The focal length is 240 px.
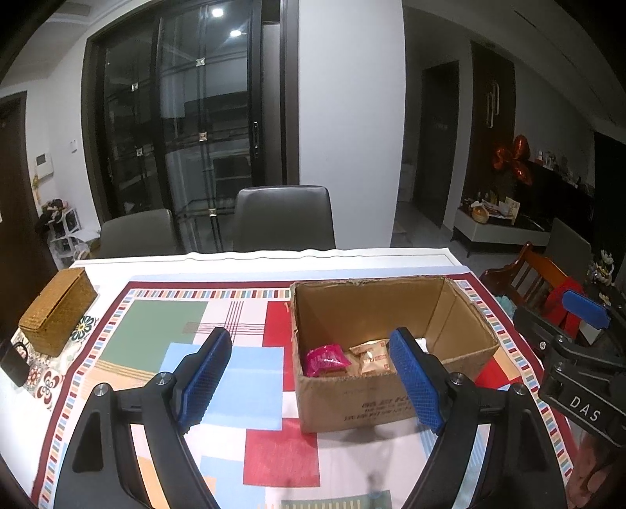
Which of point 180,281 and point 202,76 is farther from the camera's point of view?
point 202,76

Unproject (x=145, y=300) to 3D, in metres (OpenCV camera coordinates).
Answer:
(-0.404, 0.085, 0.488)

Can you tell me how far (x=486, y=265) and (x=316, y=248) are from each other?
6.591ft

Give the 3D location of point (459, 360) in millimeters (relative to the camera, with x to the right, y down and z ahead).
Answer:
(148, 93, 193)

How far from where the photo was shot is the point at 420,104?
2.60 metres

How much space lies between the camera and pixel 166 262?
0.63 meters

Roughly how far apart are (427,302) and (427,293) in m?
0.02

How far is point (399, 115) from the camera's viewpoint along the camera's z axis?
1083 millimetres

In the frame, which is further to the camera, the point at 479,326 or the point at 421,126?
the point at 421,126

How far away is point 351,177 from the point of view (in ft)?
4.23

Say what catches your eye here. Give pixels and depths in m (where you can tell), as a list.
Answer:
- patterned tablecloth (156, 324): 0.426 m
- woven case (58, 309)
- pink packet (327, 358): 0.328 m

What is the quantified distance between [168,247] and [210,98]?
3.215ft

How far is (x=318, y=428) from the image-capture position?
9.88 inches

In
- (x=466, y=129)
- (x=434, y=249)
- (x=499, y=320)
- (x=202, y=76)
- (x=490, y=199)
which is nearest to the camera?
(x=499, y=320)

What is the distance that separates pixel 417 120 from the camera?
9.136ft

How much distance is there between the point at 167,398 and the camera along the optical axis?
0.06 metres

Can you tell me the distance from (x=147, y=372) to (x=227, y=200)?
1.31 metres

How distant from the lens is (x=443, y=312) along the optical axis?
0.33m
